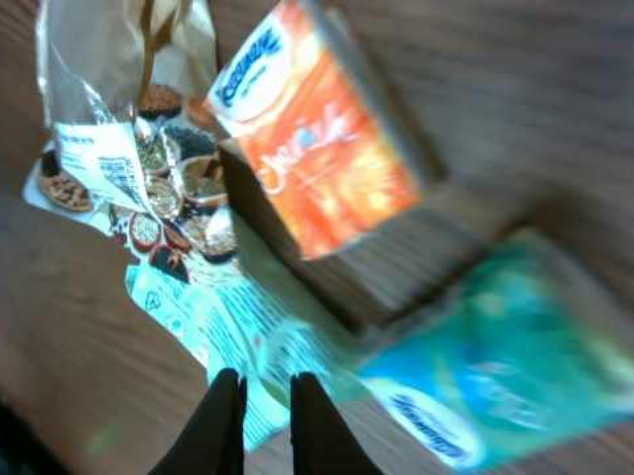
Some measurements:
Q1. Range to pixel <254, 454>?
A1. About 23.4 centimetres.

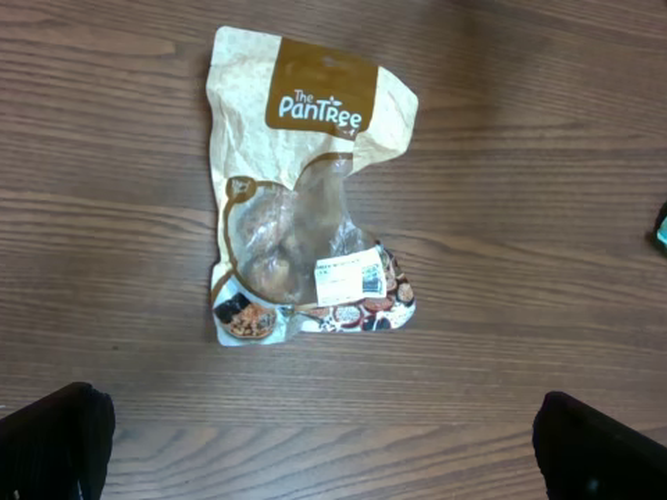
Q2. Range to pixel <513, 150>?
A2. About 40.9 centimetres.

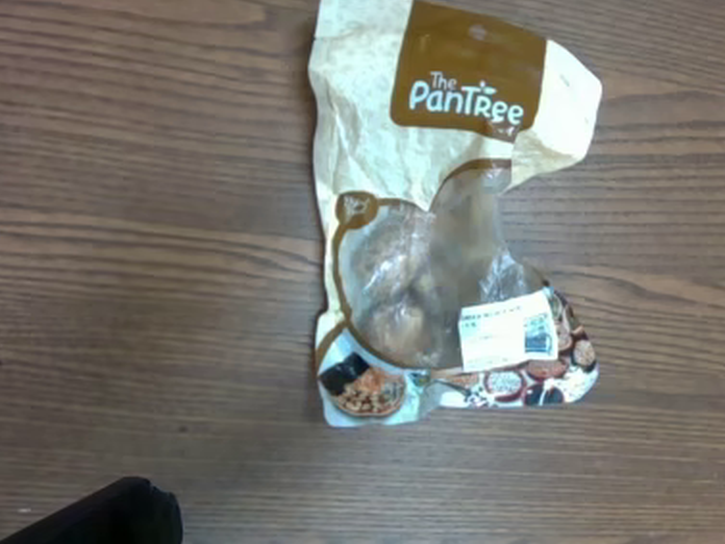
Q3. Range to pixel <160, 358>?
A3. About 33.7 centimetres.

